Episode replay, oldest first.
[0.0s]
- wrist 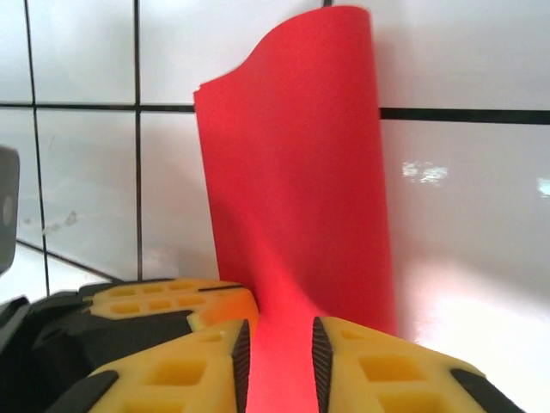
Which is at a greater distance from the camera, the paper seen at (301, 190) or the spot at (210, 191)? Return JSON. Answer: {"estimate": "spot at (210, 191)"}
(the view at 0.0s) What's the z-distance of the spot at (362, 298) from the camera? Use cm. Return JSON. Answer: {"estimate_cm": 12.6}
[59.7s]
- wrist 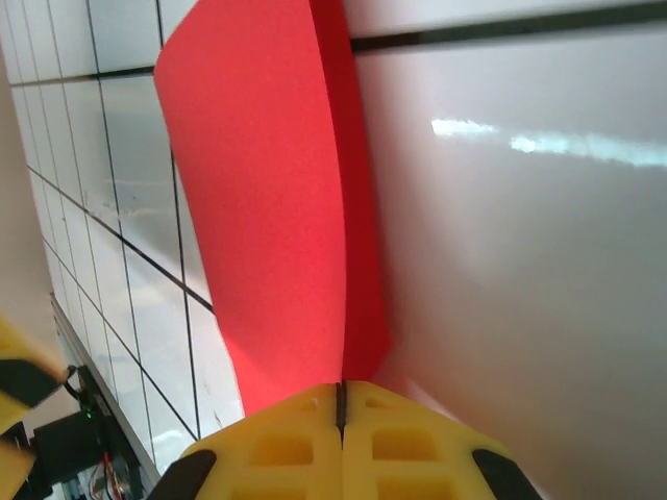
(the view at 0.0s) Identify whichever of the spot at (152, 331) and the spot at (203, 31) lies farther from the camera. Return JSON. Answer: {"estimate": "spot at (203, 31)"}
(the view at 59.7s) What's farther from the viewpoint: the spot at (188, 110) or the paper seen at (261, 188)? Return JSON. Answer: {"estimate": "spot at (188, 110)"}
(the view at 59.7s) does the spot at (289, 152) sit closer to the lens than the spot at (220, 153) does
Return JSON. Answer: {"estimate": true}
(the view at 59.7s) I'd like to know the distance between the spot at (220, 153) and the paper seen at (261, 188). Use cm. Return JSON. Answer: {"estimate_cm": 2.6}
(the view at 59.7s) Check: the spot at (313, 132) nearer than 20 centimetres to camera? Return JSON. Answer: {"estimate": true}
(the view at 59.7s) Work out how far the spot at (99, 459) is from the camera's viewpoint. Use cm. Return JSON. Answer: {"estimate_cm": 44.0}
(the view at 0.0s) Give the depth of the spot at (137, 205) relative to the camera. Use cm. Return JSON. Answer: {"estimate_cm": 18.4}
